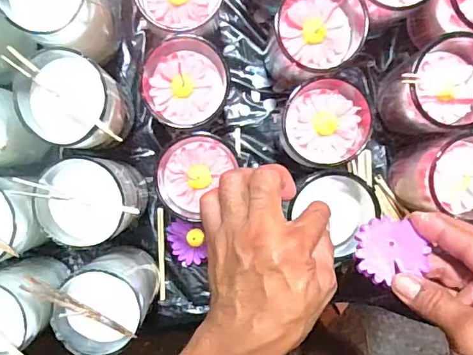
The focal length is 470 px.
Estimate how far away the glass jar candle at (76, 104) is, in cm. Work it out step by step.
Endpoints: (14, 97), (127, 97)
Physical span: about 9.4 cm
Span in the image = 127 - 14 = 113 px
Depth = focal length * physical span / span in the image = 470 * 9.4 / 113 = 39.1 cm
